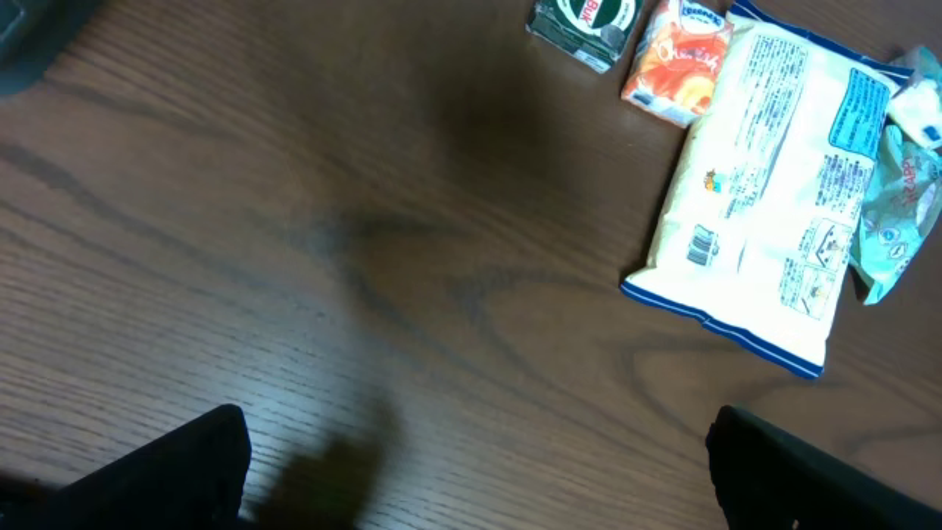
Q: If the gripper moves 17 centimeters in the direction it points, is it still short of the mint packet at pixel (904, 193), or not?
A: Yes.
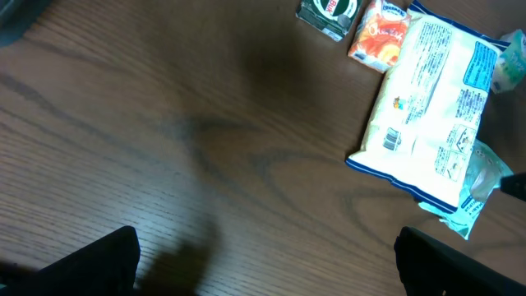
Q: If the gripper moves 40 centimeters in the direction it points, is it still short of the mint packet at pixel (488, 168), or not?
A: No.
